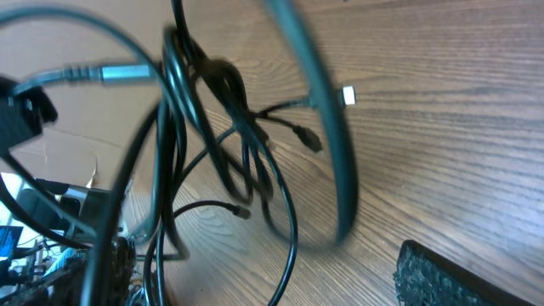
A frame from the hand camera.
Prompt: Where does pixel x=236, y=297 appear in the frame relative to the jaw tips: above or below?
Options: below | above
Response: below

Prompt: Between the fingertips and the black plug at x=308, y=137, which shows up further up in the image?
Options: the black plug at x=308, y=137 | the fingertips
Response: the black plug at x=308, y=137

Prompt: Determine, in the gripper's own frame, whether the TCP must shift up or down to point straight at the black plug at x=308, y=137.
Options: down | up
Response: down

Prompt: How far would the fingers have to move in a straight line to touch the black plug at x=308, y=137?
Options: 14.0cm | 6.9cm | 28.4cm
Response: 28.4cm

